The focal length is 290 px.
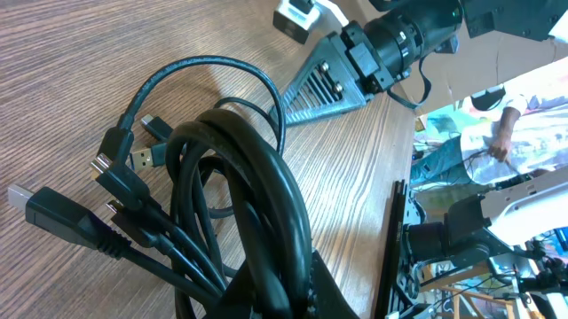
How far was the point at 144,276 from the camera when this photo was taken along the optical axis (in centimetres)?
20.8

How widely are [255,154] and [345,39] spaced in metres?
0.202

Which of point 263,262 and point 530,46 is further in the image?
point 530,46

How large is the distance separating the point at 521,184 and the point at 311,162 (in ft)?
0.943

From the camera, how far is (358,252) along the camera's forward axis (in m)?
0.427

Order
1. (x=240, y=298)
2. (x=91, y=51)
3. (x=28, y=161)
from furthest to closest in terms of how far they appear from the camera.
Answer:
(x=91, y=51), (x=28, y=161), (x=240, y=298)

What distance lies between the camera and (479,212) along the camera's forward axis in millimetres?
416

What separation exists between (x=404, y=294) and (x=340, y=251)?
134 mm

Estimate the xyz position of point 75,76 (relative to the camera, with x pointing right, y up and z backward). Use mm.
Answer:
(-156, 63, -212)

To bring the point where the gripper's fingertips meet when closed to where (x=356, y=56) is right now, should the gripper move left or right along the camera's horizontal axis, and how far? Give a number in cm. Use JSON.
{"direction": "right", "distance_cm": 6.0}

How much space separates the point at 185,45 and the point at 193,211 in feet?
0.735

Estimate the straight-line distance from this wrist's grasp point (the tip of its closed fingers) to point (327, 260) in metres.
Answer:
0.293

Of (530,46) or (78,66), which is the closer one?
(78,66)

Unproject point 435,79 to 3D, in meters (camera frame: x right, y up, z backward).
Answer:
(0.437, 0.236, -0.829)

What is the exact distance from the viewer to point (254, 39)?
1.275ft

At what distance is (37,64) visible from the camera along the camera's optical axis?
19.7 centimetres

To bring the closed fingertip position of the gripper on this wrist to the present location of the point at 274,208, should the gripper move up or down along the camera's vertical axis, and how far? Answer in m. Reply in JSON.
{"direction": "up", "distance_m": 0.021}

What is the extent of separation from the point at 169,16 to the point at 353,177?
0.350 m

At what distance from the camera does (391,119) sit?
0.711 metres

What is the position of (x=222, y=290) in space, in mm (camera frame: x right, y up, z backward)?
(-30, -62, -137)

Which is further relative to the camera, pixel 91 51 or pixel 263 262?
pixel 91 51

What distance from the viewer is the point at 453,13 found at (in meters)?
0.262

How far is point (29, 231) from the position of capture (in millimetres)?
170

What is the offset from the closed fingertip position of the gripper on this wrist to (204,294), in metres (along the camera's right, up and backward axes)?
(-0.036, -0.028, -0.037)

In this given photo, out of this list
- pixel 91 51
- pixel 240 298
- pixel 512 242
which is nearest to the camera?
pixel 240 298

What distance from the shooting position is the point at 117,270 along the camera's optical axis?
0.197 meters

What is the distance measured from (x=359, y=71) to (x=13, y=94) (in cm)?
24.6
